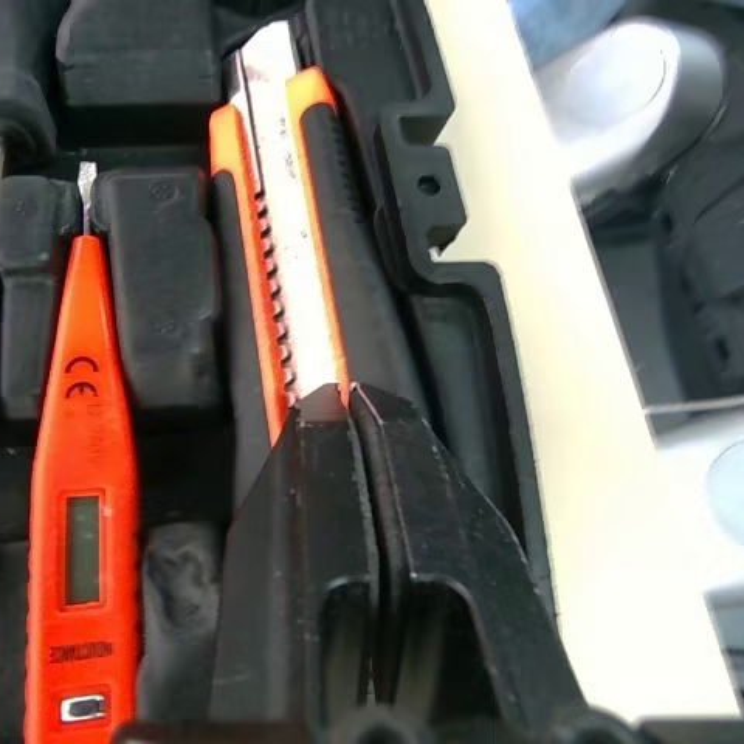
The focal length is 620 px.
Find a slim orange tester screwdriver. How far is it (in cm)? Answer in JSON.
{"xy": [81, 512], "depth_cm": 10.1}
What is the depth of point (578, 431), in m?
0.14
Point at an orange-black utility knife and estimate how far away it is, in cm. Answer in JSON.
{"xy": [293, 234], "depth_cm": 12.4}
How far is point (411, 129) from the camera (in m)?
0.13
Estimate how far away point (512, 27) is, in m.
0.18
